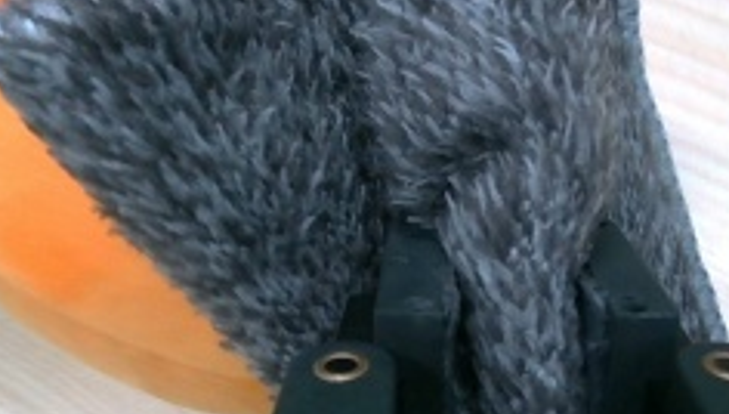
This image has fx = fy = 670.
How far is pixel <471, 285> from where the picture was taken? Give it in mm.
Depth: 79 mm.

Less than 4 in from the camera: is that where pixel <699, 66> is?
Nope.

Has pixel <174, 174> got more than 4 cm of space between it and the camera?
Yep.

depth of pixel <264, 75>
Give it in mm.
It's 85 mm away.

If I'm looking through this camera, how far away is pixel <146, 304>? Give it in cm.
Maybe 12.1 cm.

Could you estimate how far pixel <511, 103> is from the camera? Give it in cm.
I'd say 7.8 cm.

